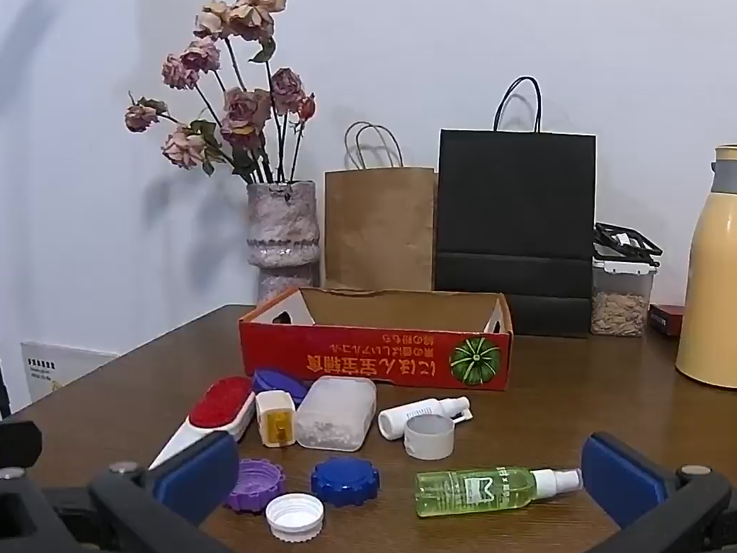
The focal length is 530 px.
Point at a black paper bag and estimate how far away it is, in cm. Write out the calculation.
Position in the image: (515, 224)
Edges: (437, 202), (593, 207)
Size in pixels = sqrt((593 - 437)^2 + (207 - 202)^2) = 156 px
Physical size: about 25.6 cm
Distance from the camera = focal length * physical size / size in pixels = 530 * 25.6 / 156 = 87.0 cm
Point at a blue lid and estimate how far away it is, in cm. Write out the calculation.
Position in the image: (345, 479)
Edges: (311, 481), (379, 481)
Size in pixels = 379 - 311 = 68 px
Physical size: about 5.3 cm
Distance from the camera = focal length * physical size / size in pixels = 530 * 5.3 / 68 = 41.3 cm
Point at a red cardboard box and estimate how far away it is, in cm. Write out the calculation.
Position in the image: (389, 335)
Edges: (239, 333), (510, 342)
Size in pixels = sqrt((510 - 239)^2 + (342 - 333)^2) = 271 px
Physical size: about 33.2 cm
Distance from the camera = focal length * physical size / size in pixels = 530 * 33.2 / 271 = 64.9 cm
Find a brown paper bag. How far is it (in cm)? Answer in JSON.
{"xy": [376, 211], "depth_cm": 92.0}
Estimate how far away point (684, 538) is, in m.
0.066
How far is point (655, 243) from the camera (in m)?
0.910
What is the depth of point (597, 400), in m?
0.592
